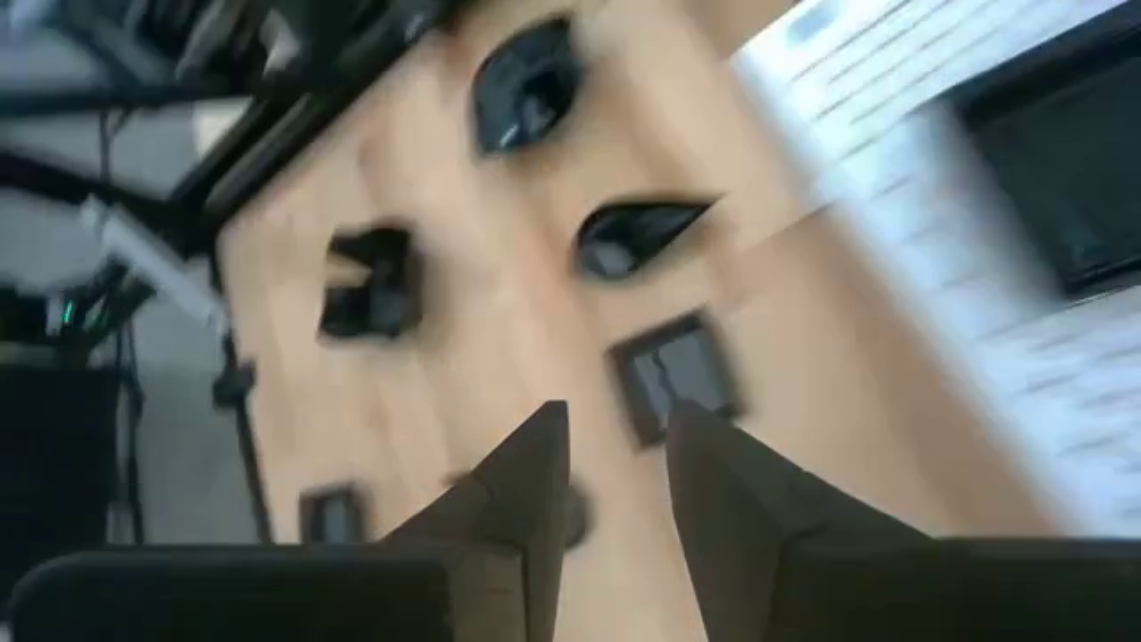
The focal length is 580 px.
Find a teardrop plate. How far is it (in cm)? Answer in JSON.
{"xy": [637, 232], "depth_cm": 34.0}
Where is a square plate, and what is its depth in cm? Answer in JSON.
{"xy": [678, 371], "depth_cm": 32.0}
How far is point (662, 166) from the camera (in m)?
0.35
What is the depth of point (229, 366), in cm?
52.7
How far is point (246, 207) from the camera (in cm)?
56.0
